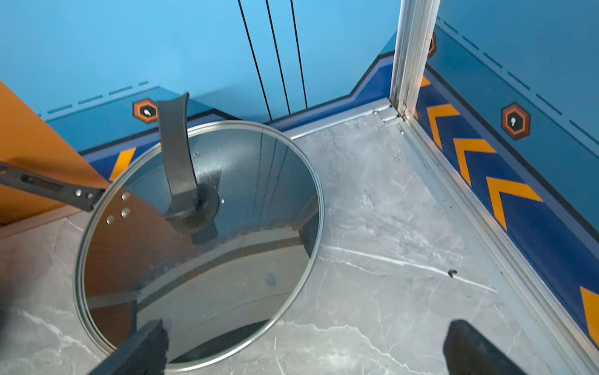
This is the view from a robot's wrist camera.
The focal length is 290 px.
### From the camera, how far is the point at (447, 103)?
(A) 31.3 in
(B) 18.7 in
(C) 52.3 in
(B) 18.7 in

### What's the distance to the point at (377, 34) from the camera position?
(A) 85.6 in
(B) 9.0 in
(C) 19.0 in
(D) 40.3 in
(C) 19.0 in

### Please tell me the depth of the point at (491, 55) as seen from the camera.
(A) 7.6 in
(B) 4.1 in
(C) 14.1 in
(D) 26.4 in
(C) 14.1 in

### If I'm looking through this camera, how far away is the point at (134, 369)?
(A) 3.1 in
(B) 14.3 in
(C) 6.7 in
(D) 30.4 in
(A) 3.1 in

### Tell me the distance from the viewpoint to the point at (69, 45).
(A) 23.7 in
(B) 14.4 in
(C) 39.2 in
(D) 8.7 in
(B) 14.4 in

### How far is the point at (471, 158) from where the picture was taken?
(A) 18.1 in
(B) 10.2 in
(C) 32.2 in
(A) 18.1 in

